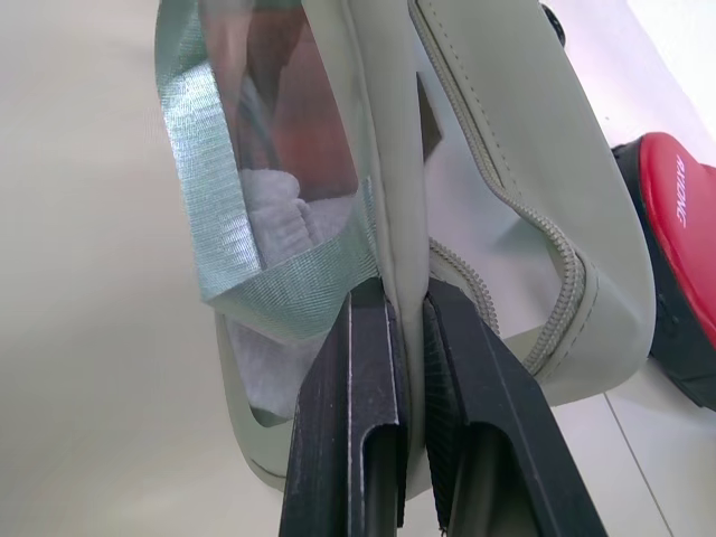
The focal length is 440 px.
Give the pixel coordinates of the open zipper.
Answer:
(526, 224)

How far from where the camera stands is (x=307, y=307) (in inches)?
4.45

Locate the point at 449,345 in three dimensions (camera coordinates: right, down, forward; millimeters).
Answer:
(15, 12, 67)

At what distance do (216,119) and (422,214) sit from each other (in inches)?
3.90

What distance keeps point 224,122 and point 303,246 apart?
0.054 metres

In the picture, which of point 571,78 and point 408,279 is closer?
point 408,279

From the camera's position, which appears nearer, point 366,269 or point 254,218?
point 366,269

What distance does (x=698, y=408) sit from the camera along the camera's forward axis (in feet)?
1.071

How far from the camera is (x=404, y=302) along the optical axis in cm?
7.7

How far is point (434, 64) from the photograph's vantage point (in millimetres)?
121

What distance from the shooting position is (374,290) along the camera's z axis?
7.9cm

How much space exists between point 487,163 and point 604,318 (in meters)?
0.048

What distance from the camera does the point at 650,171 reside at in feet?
1.002

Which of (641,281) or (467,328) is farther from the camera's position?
(641,281)

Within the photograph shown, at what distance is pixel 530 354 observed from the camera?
0.090 metres

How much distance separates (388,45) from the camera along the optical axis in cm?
8.7

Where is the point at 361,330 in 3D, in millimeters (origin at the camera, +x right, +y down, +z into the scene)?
(1, 10, 69)

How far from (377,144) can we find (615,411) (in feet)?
0.988
